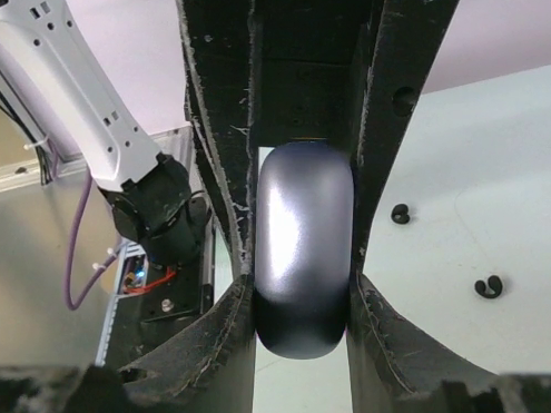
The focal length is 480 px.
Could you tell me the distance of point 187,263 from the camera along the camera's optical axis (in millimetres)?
595

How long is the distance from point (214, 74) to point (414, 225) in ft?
1.531

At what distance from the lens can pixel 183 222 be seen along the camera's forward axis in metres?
0.574

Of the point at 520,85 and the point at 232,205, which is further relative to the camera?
the point at 520,85

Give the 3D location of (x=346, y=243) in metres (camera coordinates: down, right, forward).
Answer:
(0.010, 0.019, 0.124)

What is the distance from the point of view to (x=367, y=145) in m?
0.145

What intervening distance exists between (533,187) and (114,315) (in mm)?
524

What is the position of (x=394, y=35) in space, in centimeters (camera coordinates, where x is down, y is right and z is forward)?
(-4.7, 3.3, 13.0)

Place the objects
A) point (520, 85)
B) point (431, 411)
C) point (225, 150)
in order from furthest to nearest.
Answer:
point (520, 85) > point (225, 150) > point (431, 411)

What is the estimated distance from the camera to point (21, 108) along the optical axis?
2.623ft

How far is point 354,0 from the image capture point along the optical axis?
0.463 ft

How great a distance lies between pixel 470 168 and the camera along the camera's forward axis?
1.993ft

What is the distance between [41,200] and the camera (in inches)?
31.41

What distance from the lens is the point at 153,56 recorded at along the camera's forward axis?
777 mm

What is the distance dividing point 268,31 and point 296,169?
0.054 m

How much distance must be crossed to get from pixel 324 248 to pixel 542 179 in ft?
1.788

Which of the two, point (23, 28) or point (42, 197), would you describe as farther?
point (42, 197)

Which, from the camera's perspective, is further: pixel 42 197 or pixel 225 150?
pixel 42 197

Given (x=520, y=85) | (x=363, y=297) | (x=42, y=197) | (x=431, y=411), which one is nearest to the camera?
(x=431, y=411)

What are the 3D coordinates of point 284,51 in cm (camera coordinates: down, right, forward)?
(-5.0, 0.3, 15.7)

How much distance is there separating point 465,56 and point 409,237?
41.1cm

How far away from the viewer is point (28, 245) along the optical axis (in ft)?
2.359

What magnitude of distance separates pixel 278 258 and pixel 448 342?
38.0cm
